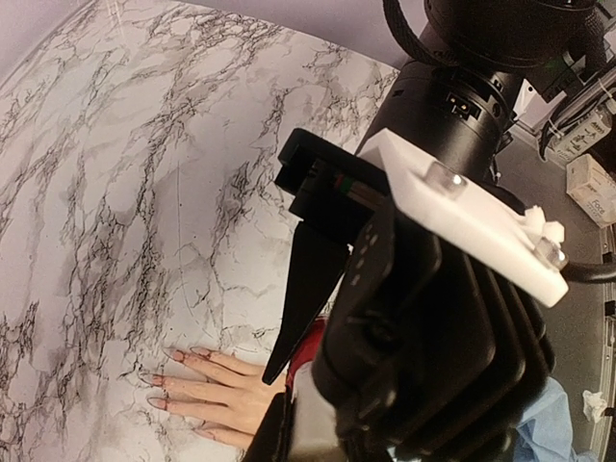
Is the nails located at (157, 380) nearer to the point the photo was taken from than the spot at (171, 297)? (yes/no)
Yes

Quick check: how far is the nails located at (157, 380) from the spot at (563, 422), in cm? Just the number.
48.4

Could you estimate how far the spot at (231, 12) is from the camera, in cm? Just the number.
48.5

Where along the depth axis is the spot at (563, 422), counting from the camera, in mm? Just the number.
289

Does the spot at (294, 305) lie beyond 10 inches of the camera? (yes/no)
No

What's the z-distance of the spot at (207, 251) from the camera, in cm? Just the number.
34.1

